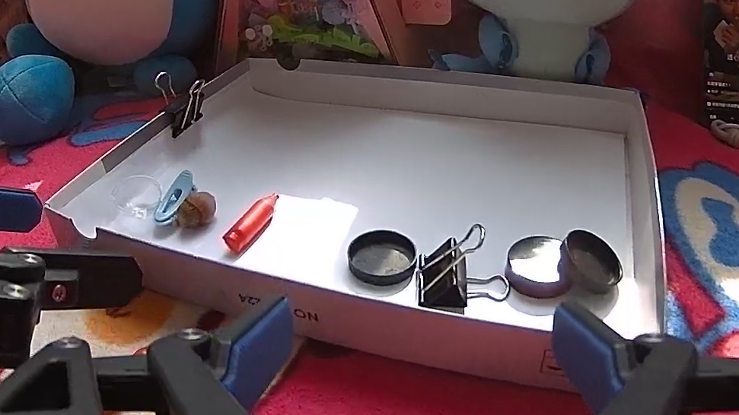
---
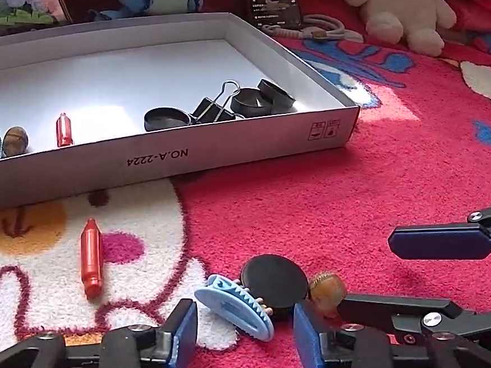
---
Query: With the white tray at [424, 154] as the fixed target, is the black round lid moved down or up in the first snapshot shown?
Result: Up.
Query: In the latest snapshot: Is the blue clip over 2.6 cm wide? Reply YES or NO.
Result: NO.
